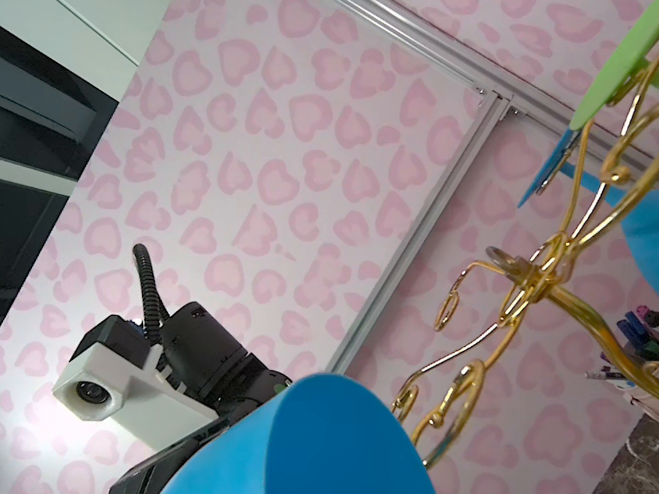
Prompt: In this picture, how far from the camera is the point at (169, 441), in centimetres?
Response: roughly 29.6 centimetres

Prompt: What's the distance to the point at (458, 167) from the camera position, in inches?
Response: roughly 29.8 inches

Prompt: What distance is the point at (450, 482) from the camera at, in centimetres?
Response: roughly 75.8 centimetres

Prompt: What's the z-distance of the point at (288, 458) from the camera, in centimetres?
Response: roughly 12.8 centimetres

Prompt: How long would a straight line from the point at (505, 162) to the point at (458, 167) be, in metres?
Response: roughly 0.079 metres

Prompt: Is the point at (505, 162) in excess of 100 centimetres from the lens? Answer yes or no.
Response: no

